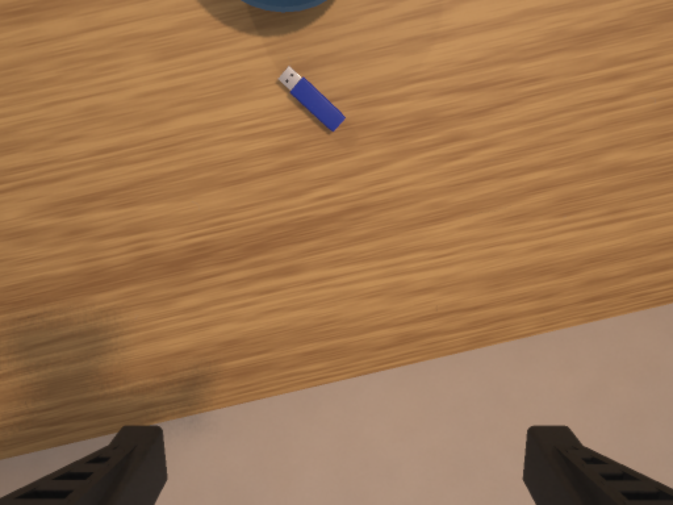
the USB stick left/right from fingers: Left 2.2 cm
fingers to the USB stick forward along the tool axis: 27.8 cm
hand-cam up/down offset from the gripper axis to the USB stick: Up 8.8 cm
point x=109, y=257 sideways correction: Left 18.3 cm
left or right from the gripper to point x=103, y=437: Left
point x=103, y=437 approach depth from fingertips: 29.6 cm
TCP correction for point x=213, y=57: Left 9.1 cm, up 11.6 cm
